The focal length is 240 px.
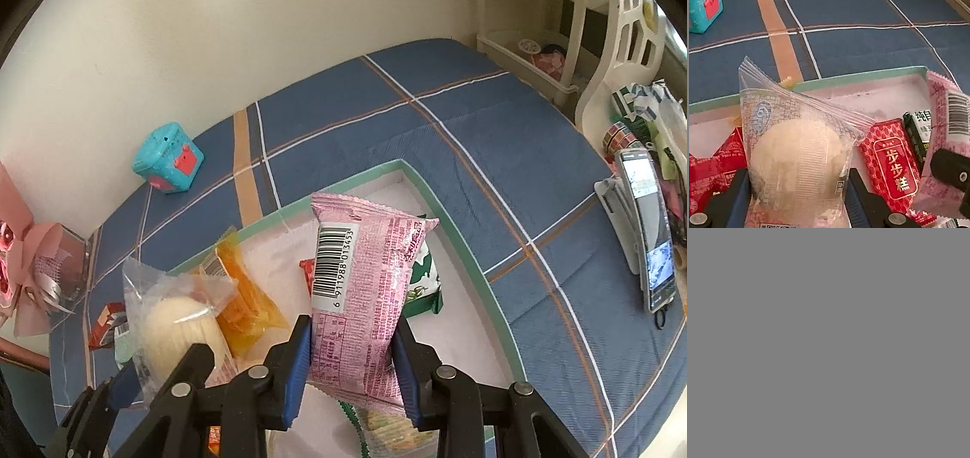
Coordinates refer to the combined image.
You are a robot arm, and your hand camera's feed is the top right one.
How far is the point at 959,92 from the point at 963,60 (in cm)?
24.6

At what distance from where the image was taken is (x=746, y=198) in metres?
0.096

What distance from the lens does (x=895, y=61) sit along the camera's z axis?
30.7 centimetres

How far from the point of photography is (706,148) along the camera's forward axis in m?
0.199

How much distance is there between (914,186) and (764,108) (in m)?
0.162

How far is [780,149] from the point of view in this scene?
0.105 metres

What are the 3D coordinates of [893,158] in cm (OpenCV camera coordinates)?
(6.1, 4.2, 21.8)

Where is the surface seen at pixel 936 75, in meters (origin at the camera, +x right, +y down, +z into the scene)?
(0.083, -0.028, 0.168)

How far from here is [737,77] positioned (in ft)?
0.818

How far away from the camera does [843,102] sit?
0.257m

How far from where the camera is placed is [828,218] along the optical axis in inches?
4.43

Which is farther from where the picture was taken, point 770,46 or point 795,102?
point 770,46

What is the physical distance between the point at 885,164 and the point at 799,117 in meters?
0.129

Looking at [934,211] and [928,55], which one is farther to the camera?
[928,55]

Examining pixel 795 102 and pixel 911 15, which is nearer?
pixel 795 102

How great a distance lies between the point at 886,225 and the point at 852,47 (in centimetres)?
26.5

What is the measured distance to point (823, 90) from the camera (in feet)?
0.808
